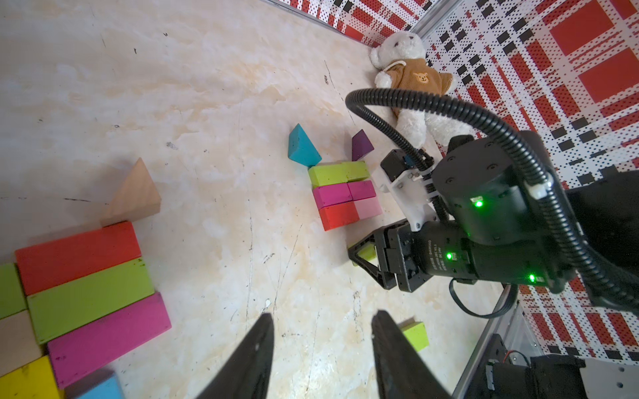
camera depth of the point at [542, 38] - 52 cm
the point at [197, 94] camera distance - 27 cm
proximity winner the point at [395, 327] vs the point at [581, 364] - the point at [395, 327]
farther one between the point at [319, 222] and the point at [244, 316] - the point at [319, 222]
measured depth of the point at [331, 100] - 43 cm
